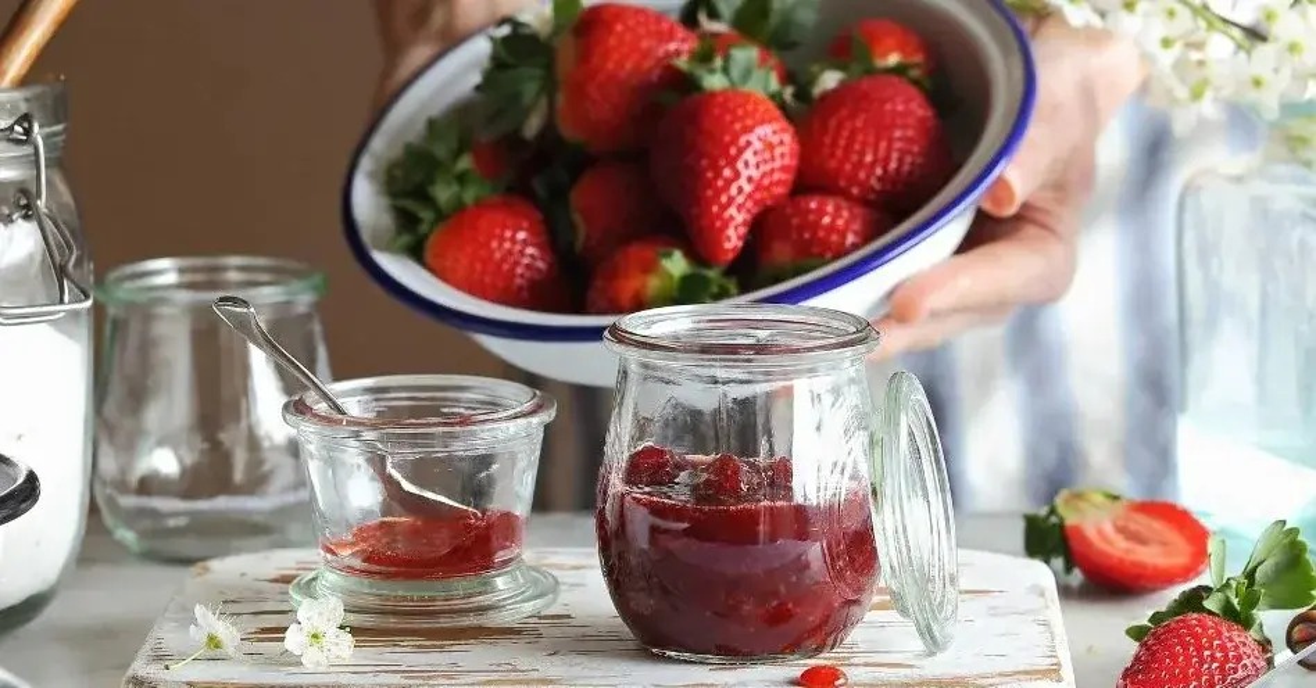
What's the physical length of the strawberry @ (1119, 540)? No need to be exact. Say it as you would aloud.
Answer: six centimetres
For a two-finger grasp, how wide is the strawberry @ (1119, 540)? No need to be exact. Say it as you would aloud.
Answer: three centimetres
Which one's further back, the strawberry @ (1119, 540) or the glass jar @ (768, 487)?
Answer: the strawberry
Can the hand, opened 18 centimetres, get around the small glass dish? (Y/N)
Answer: Y
